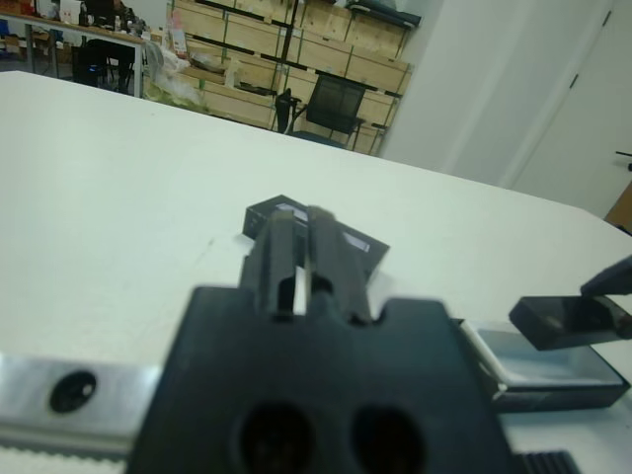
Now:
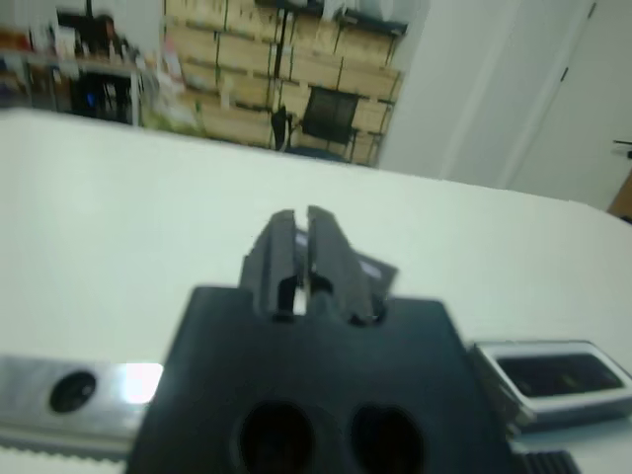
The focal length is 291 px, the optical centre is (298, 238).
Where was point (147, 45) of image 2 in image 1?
[154, 19]
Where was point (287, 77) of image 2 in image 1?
[295, 61]
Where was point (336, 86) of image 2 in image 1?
[344, 74]
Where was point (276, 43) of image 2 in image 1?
[286, 26]
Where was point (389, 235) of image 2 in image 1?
[386, 221]
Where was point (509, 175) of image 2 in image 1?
[512, 175]
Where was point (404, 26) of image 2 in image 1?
[417, 18]
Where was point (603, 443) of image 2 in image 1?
[584, 432]
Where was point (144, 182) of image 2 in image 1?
[142, 149]
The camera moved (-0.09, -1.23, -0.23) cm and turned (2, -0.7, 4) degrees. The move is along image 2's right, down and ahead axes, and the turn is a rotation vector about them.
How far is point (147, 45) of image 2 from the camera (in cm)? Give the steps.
Same point in image 1: (154, 19)
Lens distortion: small
With the camera's turn undone = (154, 19) rotated by (-2, 0.7, -4) degrees = (148, 46)
Shift in x = 148 - 147 = 1 px, too small to triangulate
Estimated depth ≈ 316.5 cm
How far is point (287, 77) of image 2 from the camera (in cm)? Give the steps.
Same point in image 1: (295, 61)
Lens distortion: small
With the camera's turn undone = (295, 61) rotated by (-2, 0.7, -4) degrees = (287, 75)
Shift in y = 75 - 77 = -2 px, too small to triangulate
Estimated depth ≈ 246.3 cm
